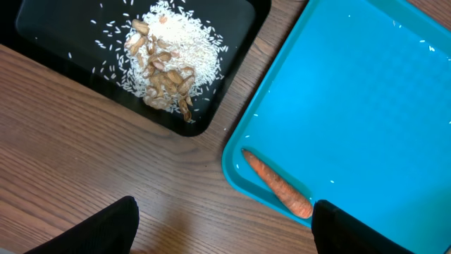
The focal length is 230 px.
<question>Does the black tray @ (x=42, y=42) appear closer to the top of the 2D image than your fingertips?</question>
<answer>Yes.</answer>
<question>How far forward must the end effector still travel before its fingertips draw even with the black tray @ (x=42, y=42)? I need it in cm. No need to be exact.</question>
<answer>About 22 cm, forward only.</answer>
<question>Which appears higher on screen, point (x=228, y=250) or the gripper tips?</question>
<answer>In the picture, the gripper tips appear higher than point (x=228, y=250).</answer>
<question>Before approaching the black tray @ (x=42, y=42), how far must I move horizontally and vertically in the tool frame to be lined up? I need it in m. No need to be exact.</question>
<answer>Move 0.22 m to the left and 0.04 m up.</answer>
